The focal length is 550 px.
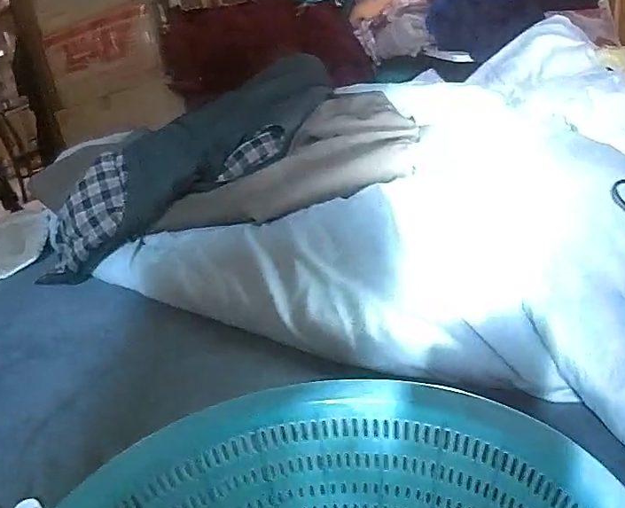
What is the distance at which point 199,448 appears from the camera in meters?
0.329

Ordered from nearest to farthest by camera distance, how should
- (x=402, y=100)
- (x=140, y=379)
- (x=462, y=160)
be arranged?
1. (x=140, y=379)
2. (x=462, y=160)
3. (x=402, y=100)

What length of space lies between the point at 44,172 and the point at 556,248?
38.81 inches

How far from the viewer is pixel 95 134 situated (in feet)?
5.584

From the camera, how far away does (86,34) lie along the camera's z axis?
5.412 ft

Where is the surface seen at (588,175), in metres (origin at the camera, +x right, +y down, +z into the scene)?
(0.327, -0.112, 0.593)

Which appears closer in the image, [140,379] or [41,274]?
[140,379]

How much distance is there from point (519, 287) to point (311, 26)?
1.411 m

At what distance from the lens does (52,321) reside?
766mm

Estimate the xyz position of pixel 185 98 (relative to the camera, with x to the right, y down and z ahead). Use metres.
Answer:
(-0.383, -0.510, 1.669)

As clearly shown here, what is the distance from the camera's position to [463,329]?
1.643 feet

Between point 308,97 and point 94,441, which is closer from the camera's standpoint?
point 94,441

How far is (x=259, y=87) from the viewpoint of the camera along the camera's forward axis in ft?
3.716

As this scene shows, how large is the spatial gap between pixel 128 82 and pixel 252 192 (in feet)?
3.544

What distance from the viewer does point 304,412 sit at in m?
0.344

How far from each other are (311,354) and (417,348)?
128mm

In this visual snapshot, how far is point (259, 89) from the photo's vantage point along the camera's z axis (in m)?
1.127

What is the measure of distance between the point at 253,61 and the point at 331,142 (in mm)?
827

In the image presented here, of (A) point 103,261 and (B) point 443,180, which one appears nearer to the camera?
(B) point 443,180

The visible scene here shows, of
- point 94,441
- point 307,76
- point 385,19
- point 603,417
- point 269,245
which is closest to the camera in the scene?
point 603,417

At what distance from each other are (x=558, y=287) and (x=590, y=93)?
66.6 centimetres

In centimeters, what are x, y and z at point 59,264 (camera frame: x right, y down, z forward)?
(-46.0, 0.2, 93.2)

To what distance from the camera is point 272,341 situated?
2.051ft
